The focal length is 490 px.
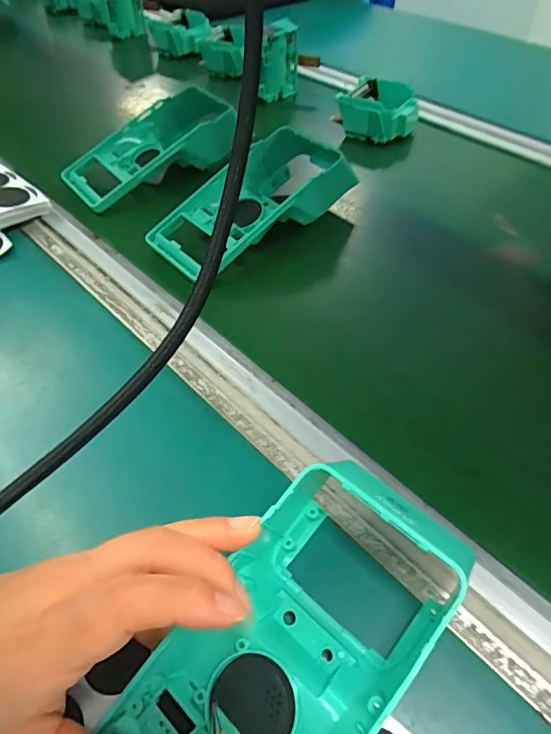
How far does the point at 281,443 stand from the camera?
0.291m

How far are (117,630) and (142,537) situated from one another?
0.032 m

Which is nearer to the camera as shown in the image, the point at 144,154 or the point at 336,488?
the point at 336,488

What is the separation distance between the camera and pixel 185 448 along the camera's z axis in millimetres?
295

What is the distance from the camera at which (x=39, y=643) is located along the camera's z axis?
15.9cm

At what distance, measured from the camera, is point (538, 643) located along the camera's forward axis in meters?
0.222

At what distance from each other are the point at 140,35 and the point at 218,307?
63.4cm

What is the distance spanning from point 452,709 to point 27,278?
15.84 inches

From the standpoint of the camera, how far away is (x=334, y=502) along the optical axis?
268 millimetres

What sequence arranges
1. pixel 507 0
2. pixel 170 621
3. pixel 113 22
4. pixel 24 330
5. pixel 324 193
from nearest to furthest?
pixel 170 621 < pixel 24 330 < pixel 324 193 < pixel 113 22 < pixel 507 0

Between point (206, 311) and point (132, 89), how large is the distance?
0.467 m

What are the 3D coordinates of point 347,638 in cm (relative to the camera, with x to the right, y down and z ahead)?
(3.3, 12.2, 21.9)

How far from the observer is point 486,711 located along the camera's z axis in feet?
0.684

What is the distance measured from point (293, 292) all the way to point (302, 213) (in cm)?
7.8

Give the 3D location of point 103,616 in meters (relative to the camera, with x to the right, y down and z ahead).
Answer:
(-0.056, 0.082, 0.159)

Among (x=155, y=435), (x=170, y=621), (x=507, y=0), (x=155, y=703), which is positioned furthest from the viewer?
(x=507, y=0)

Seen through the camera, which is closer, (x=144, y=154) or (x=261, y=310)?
(x=261, y=310)

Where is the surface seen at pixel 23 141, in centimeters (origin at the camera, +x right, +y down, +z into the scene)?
(-51.9, -46.3, 100.0)

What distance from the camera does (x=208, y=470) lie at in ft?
0.925

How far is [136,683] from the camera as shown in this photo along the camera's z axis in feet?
0.632

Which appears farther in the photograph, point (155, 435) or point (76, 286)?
point (76, 286)

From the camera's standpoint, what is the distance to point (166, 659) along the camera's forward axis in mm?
201

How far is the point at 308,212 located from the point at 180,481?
25.6cm
